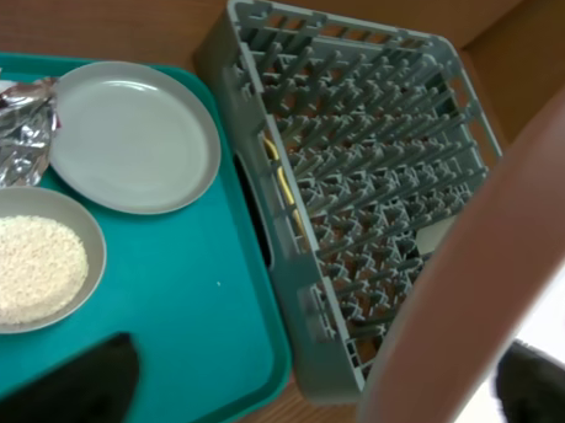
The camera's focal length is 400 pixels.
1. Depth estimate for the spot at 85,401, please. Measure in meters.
0.076 meters
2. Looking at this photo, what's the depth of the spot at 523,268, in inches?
3.1 inches
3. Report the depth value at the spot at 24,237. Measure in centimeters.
37.3 centimeters
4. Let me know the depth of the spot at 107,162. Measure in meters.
0.443 meters
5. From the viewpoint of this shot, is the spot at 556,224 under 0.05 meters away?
no
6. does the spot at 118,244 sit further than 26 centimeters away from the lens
yes
